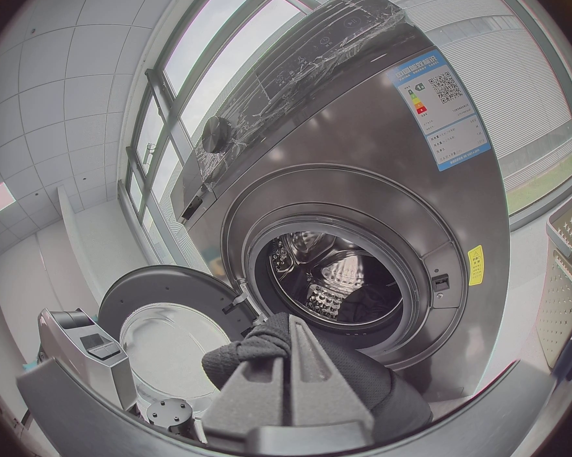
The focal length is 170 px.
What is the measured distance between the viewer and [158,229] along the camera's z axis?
7.708 feet

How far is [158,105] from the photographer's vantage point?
1212 millimetres

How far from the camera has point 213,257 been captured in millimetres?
390

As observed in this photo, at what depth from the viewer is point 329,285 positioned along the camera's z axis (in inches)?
23.64

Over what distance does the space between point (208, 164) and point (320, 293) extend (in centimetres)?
56.0

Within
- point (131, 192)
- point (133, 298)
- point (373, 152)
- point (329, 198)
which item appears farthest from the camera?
point (131, 192)

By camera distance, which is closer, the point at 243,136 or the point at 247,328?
the point at 243,136

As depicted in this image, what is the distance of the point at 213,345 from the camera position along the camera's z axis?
0.324 meters

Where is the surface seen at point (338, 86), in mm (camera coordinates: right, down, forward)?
(54, -144, 135)

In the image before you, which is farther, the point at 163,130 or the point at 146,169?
the point at 146,169

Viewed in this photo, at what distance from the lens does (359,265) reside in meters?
0.531

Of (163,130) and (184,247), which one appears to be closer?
(163,130)

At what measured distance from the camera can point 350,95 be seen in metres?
0.135

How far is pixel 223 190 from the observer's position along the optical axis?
27.6cm

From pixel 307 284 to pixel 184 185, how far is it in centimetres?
53.7

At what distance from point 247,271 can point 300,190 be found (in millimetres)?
214

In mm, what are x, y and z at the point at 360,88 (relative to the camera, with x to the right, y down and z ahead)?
(73, -137, 127)

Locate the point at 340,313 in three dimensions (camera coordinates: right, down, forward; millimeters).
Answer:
(148, 231, 418)

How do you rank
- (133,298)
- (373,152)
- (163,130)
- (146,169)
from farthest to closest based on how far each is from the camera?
(146,169) > (163,130) > (133,298) > (373,152)

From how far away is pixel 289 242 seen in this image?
649 millimetres

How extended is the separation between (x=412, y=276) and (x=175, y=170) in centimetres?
215.9

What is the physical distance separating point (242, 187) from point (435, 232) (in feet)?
0.872

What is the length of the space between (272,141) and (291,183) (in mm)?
60
